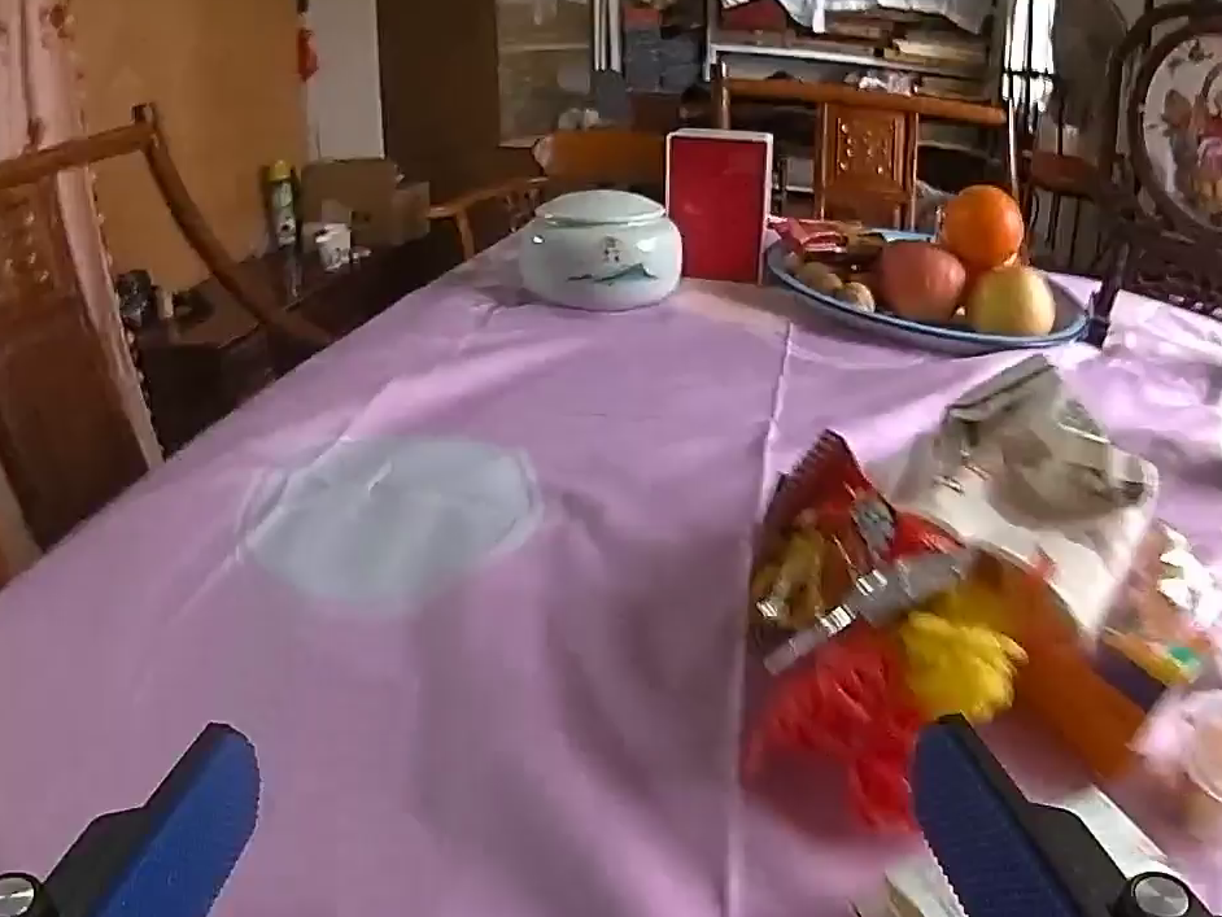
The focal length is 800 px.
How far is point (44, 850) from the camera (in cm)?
19.9
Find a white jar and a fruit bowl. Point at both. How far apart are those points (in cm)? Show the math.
White jar: pixel (603, 248), depth ≈ 60.3 cm
Fruit bowl: pixel (935, 336), depth ≈ 56.7 cm
Gap in the image plane ≈ 26.5 cm
Depth gap = 60.3 - 56.7 = 3.6 cm
Straight-line distance = √(gap in the image plane² + depth gap²) = √(26.5² + 3.6²) = 26.7 cm
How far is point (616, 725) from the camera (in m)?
0.268
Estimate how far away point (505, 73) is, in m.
2.241
